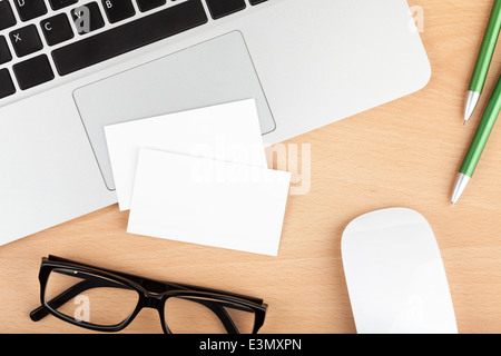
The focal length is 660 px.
depth of the black keyboard key @ column 33, row 71
[1] 17.8 centimetres [2] 38.3 centimetres

[2] 38.3 centimetres

Now find how far the eyeglasses @ column 137, row 294 is from the black keyboard key @ column 33, row 71.
[1] 14.6 centimetres [2] 30.3 centimetres [3] 3.4 centimetres [4] 7.1 centimetres

[1] 14.6 centimetres

What's the z-distance of the white computer mouse from the camera?
[1] 9.5 centimetres [2] 37.2 centimetres [3] 18.8 centimetres

[2] 37.2 centimetres

How far back from the lens is the eyeglasses?
[1] 40.4 centimetres [2] 63.9 centimetres

[1] 40.4 centimetres

At what distance from the camera does the spot at column 213, row 209 appear?
[1] 38.8 centimetres [2] 71.4 centimetres

[1] 38.8 centimetres

how far away is the black eyeglass frame from the camera in this shot
[1] 22.8 centimetres [2] 39.3 centimetres

[2] 39.3 centimetres

Estimate how far from the lens the spot at column 232, row 184 is.
[1] 38.7 centimetres [2] 81.3 centimetres

[1] 38.7 centimetres

